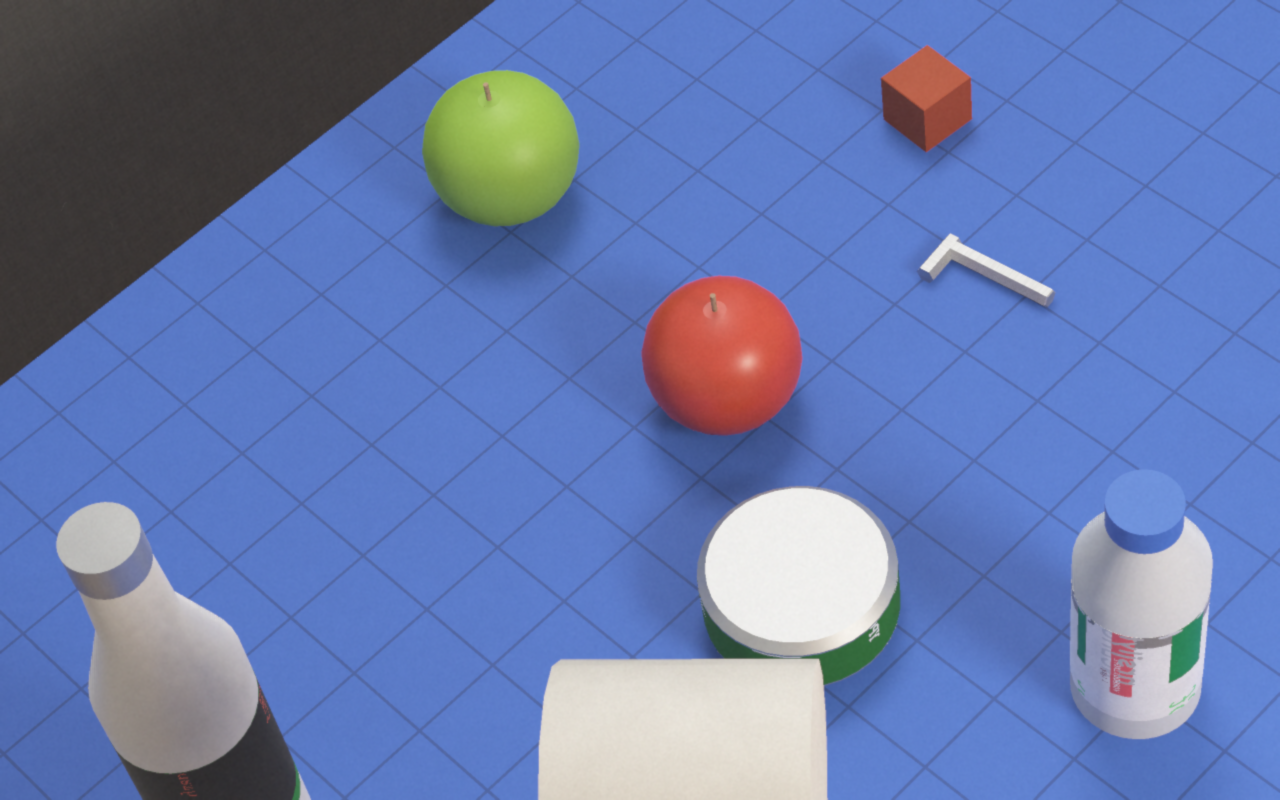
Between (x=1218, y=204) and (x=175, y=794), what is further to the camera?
(x=1218, y=204)

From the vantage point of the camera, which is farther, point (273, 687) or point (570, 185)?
point (570, 185)

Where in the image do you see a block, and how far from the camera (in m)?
(926, 98), 1.303 m

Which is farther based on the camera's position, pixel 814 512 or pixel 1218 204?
pixel 1218 204

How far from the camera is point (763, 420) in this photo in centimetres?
121.3

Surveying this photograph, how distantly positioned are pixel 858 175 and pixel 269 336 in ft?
0.961

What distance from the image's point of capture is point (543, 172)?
4.212 ft

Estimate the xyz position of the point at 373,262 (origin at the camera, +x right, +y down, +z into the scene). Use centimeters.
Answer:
(-12.9, -6.7, 132.4)

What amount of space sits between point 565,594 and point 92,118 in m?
0.708

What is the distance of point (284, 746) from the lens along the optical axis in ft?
3.567

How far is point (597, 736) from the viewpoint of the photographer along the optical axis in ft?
2.569

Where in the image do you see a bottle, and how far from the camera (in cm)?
[1139,609], 104.7 cm

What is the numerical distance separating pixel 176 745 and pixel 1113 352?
0.471 m

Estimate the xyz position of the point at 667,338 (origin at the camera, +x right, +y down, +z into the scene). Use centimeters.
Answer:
(1.2, -2.7, 119.9)

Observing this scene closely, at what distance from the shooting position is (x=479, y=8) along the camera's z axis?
6.552 feet

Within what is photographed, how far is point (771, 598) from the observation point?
114.2 cm

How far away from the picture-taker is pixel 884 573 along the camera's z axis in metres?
1.143

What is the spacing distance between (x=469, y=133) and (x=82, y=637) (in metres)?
0.292

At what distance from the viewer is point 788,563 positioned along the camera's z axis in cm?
115.1
